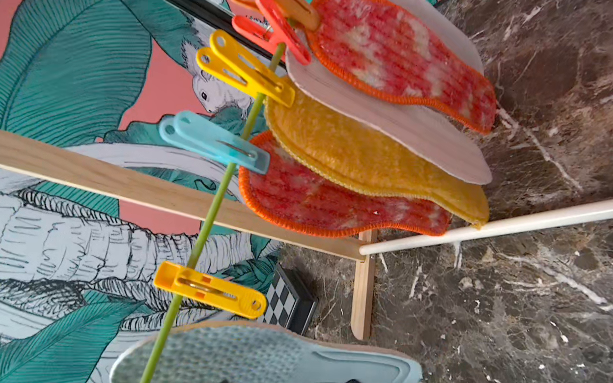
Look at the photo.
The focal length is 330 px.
<question>Where along the depth axis is the point at [158, 40], counting from the camera? Use a full sentence.</question>
<answer>Along the camera's viewing axis, the point at [158, 40] is 716 mm out.</answer>
<question>How far from the camera would you say the point at [47, 343] is? Tell me briefly.</question>
<answer>The point at [47, 343] sits 623 mm from the camera.</answer>
<question>Is the gap between the camera and the point at [94, 364] smaller than 1000 mm? Answer yes or no.</question>
<answer>Yes</answer>
<question>which is deeper the point at [401, 244] or the point at [492, 310]
Use a full sentence.</question>
<answer>Between the point at [492, 310] and the point at [401, 244], the one that lies farther from the camera is the point at [401, 244].</answer>
<question>How far is the point at [578, 183] from me, looking through this camera? Use a full sentence.</question>
<answer>The estimated depth of the point at [578, 183] from the camera is 256 mm.</answer>
<question>Say the depth of the point at [397, 177]. Use a full sentence.</question>
<answer>Measured from the camera, the point at [397, 177] is 242 mm away.</answer>
